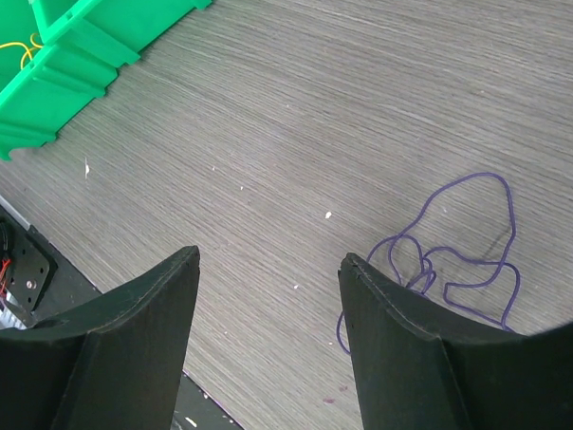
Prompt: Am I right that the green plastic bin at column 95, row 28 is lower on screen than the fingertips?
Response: No.

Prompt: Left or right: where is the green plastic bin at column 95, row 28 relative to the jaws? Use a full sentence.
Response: From the hand's current position, the green plastic bin at column 95, row 28 is to the left.

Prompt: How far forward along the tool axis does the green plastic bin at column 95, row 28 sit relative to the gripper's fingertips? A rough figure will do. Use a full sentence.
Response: The approach depth from the fingertips to the green plastic bin at column 95, row 28 is about 9 in.

